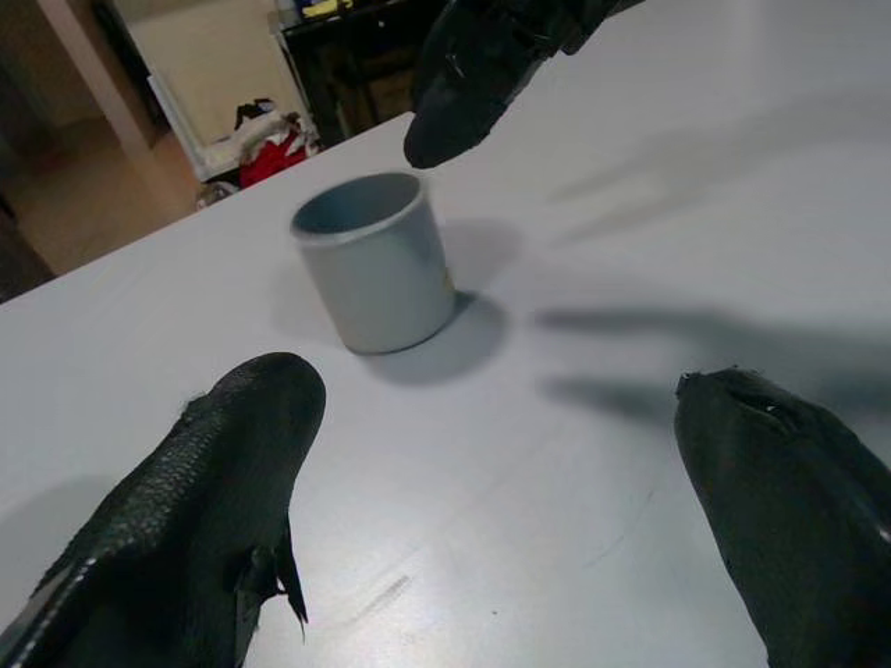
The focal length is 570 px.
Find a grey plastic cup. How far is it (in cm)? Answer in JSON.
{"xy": [366, 235], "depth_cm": 27.7}
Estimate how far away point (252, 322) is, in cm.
37.8
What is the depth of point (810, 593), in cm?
6.6
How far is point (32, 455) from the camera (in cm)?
32.3
